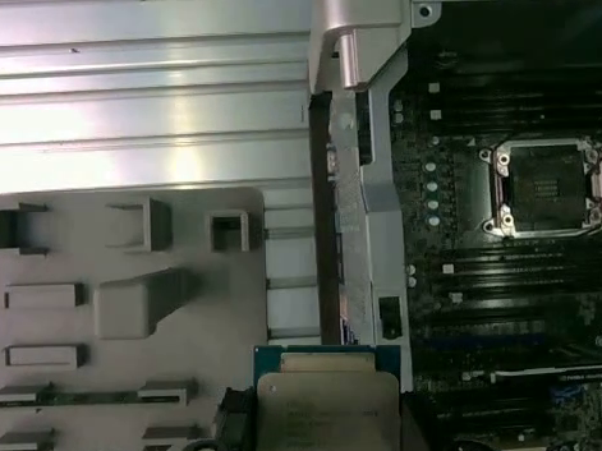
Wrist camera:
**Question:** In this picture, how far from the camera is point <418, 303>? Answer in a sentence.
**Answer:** It's about 38.8cm away.

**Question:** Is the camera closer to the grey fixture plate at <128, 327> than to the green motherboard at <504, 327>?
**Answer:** Yes

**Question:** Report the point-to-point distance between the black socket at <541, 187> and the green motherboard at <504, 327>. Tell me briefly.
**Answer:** Around 11.2cm, point to point.

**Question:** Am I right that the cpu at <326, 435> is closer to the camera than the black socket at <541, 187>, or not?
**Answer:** Yes

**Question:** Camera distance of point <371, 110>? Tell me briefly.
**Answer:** Estimated at 25.4cm.

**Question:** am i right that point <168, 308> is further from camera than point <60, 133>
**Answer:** No

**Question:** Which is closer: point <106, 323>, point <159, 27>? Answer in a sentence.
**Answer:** Point <106, 323> sits closer.

